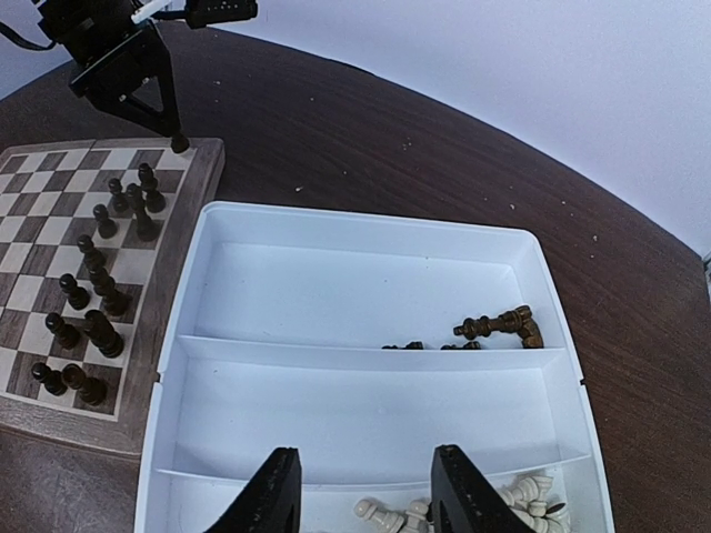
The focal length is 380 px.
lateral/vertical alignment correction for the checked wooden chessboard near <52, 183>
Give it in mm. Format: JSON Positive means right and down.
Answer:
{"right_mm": -294, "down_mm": -48}
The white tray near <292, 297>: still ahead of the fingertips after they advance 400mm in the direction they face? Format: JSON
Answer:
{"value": false}
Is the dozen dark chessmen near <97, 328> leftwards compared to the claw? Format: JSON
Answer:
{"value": true}
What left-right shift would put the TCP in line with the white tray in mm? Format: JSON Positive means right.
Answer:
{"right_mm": -51}
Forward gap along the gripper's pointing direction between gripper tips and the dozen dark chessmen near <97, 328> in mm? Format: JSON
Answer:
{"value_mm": 80}
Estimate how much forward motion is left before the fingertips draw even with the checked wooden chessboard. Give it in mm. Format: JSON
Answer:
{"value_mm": 213}
